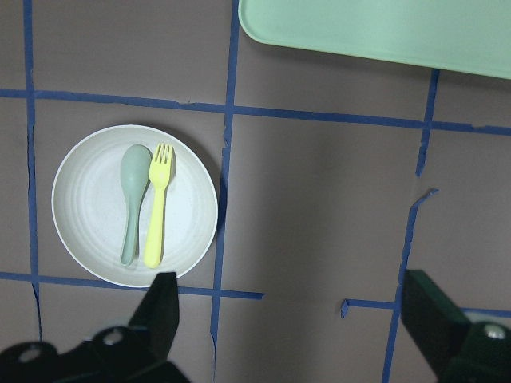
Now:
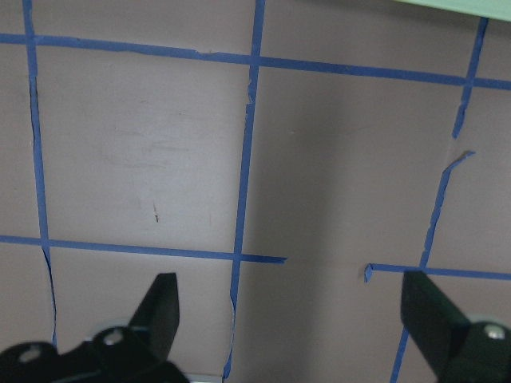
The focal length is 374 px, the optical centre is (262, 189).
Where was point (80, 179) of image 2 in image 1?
[69, 218]
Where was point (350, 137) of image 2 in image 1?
[320, 177]
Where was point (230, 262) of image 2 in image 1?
[210, 298]
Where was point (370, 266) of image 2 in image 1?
[346, 301]
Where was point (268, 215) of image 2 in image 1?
[245, 251]
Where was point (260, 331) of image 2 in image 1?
[241, 369]
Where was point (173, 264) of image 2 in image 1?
hidden
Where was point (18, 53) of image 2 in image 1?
[19, 105]
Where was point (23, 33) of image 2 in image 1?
[24, 88]
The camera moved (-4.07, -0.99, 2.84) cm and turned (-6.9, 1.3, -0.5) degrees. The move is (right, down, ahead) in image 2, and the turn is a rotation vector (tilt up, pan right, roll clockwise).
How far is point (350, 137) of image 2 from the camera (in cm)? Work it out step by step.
In image 1: (320, 177)
Lens distortion: small
Corrected for the turn = (320, 177) rotated by (6.9, -1.3, 0.5) degrees = (312, 132)
Parallax in x = 312 - 350 = -38 px
Pixels from centre = 312 - 262 = 50 px
Depth = (focal length × move right - pixels from centre × move ahead) / parallax = (374 × (-4.07) - 50 × 2.84) / (-38) = (-1522.18 - 142) / (-38) = -1664.18 / (-38) = 43.8 cm
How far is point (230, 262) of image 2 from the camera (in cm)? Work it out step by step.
In image 1: (210, 298)
Lens distortion: small
Corrected for the turn = (210, 298) rotated by (6.9, -1.3, 0.5) degrees = (202, 250)
Parallax in x = 202 - 230 = -28 px
Pixels from centre = 202 - 262 = -60 px
Depth = (focal length × move right - pixels from centre × move ahead) / parallax = (374 × (-4.07) - (-60) × 2.84) / (-28) = (-1522.18 - (-170.4)) / (-28) = -1351.78 / (-28) = 48.3 cm
